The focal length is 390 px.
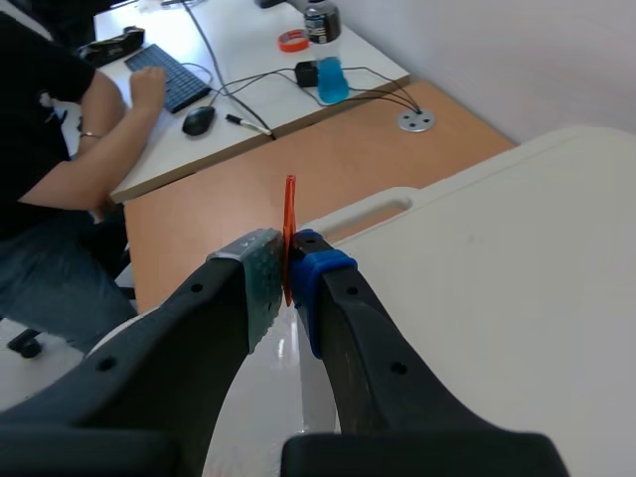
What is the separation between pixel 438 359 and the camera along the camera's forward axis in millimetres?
262

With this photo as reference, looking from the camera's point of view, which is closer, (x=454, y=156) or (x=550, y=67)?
(x=550, y=67)

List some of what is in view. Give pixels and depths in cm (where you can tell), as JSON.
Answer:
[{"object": "person", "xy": [50, 130], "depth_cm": 86.5}, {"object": "orange handle", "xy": [289, 215]}]

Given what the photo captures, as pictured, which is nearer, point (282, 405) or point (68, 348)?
point (282, 405)

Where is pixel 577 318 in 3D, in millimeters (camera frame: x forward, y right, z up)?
(262, 173, -56)

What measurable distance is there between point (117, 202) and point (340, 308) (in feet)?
2.724

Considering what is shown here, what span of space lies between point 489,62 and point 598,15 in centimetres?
20.7

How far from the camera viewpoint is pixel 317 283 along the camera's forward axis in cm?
10.2

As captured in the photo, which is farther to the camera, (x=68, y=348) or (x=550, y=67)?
(x=68, y=348)

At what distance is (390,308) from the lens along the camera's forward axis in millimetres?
292

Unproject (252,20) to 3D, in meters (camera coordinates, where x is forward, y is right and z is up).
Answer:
(1.214, -0.224, 0.680)

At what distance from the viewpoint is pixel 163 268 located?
65.7cm

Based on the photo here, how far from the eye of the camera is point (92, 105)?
0.905 m

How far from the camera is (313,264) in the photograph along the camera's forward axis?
10.2cm

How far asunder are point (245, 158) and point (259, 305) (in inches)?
28.34

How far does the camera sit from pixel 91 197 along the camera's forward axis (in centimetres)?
75.2

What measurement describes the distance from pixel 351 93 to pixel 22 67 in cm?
69.8

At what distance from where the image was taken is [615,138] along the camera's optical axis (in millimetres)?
358
